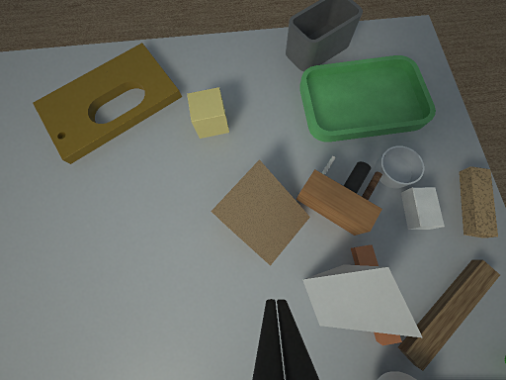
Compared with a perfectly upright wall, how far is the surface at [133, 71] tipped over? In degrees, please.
about 90°
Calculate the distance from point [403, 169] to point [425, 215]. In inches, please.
about 3 inches
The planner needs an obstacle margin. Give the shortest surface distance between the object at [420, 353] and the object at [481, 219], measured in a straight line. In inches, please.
about 1 inch
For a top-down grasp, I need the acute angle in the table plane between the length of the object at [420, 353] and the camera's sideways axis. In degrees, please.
about 42°
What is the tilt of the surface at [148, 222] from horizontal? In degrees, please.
about 0°
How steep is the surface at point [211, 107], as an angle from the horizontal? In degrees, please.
about 0°
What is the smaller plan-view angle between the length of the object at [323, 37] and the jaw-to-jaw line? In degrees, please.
about 36°
